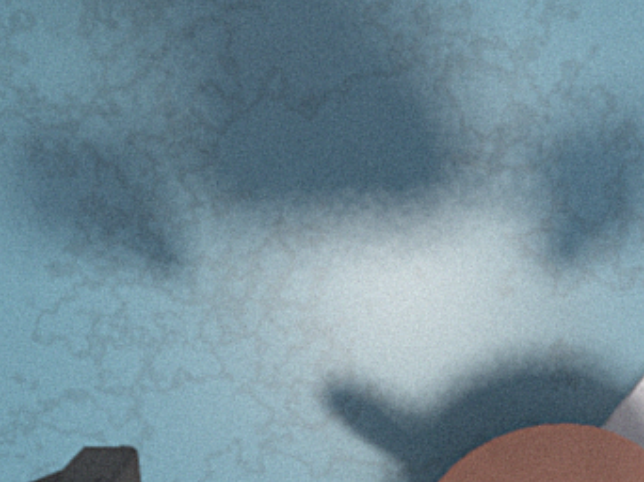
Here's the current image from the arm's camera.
> Check the distance from my fingertips to the spot at pixel (8,53).
about 0.146 m
